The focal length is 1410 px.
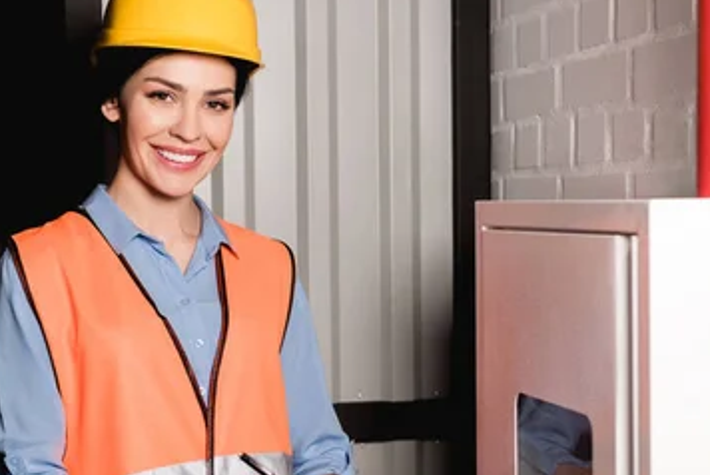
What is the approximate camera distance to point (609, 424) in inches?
62.7

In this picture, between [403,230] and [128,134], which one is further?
[403,230]

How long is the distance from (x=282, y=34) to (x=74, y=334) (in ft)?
3.49

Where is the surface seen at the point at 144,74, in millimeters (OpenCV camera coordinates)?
(-273, -211, 1831)

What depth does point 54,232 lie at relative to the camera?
180 centimetres

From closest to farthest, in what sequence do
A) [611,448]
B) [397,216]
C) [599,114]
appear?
[611,448] < [599,114] < [397,216]

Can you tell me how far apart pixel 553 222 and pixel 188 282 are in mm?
485

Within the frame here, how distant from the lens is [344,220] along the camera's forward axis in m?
2.71

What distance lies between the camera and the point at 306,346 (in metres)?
1.99

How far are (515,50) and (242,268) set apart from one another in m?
0.93

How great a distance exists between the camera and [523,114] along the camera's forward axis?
2604 millimetres

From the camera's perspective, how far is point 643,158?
85.3 inches

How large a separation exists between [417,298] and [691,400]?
1.27 metres

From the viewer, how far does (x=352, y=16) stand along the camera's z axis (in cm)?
270

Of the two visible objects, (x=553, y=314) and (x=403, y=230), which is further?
(x=403, y=230)

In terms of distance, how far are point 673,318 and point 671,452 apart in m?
0.14

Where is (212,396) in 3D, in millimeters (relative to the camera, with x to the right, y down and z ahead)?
(-182, 203, 1795)

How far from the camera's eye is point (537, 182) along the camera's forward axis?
2.54 metres

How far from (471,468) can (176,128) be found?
1212mm

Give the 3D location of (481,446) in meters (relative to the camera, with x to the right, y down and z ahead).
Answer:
(0.18, 0.30, 2.01)

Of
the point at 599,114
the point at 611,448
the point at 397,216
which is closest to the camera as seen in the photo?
the point at 611,448

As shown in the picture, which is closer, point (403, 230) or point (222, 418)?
point (222, 418)

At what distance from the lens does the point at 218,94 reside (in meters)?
1.86
